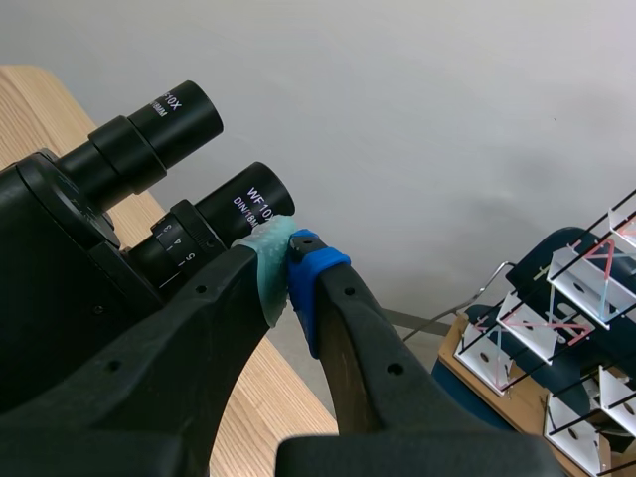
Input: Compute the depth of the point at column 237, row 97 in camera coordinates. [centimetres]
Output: about 108.7 centimetres
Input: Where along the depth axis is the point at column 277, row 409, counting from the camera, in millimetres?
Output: about 479 millimetres
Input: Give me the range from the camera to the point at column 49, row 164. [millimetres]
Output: about 139 millimetres
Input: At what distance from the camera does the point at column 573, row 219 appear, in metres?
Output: about 1.298 metres
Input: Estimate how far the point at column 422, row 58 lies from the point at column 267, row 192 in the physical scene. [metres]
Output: about 0.997 metres
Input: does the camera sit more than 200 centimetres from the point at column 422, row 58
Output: no
